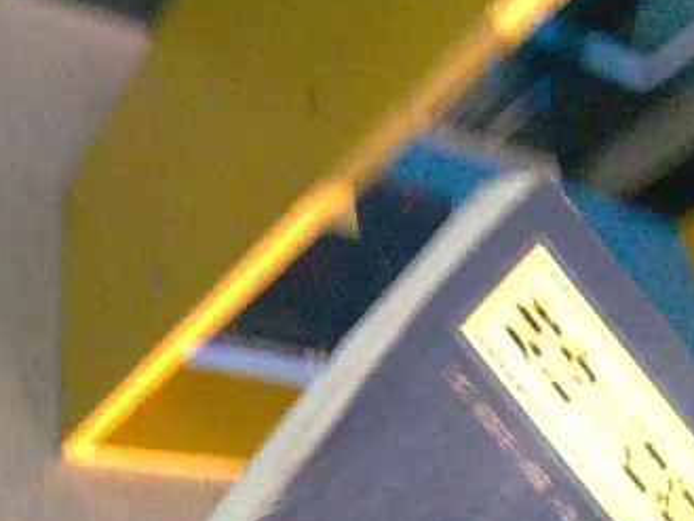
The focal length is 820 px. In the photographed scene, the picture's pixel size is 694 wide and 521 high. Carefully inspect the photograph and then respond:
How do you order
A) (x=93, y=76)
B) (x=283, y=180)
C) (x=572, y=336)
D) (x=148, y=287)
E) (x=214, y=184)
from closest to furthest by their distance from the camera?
(x=572, y=336) < (x=283, y=180) < (x=214, y=184) < (x=148, y=287) < (x=93, y=76)

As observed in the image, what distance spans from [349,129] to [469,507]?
136mm

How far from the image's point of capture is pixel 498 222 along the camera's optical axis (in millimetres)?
194

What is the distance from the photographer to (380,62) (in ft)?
0.891

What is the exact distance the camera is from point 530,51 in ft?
2.772

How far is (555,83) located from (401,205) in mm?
491

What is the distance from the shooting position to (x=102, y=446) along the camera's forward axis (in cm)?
45.6

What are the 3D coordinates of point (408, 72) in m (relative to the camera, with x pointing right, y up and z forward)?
(0.018, 0.057, 0.257)

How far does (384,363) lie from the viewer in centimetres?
18.0

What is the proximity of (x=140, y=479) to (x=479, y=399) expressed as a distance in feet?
1.100

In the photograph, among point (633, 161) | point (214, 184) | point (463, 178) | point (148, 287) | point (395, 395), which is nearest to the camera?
point (395, 395)

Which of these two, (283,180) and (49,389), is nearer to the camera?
(283,180)

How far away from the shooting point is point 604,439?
208 millimetres

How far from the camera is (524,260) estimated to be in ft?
0.648

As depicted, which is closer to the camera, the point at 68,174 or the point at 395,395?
the point at 395,395

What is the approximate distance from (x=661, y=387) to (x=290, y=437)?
0.320 ft

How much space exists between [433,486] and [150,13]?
59.0 centimetres

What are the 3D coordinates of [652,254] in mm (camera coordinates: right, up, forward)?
(242, 4, 698)

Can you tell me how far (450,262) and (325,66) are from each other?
5.22 inches

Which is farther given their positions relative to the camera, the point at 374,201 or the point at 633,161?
the point at 633,161

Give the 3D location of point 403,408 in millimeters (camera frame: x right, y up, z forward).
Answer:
(12, -32, 182)

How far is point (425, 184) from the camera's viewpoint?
1.600ft

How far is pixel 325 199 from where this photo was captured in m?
0.289
